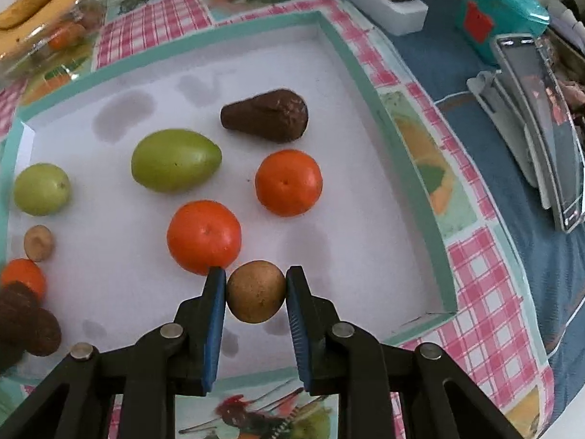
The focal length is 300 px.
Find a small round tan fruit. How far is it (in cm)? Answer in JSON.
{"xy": [256, 291], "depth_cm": 11.0}
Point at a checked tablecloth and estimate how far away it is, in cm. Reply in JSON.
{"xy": [488, 278], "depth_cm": 13.9}
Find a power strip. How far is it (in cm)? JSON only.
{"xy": [399, 16], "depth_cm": 20.6}
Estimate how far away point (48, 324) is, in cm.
14.5
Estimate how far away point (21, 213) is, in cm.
19.8
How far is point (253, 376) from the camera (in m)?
0.124
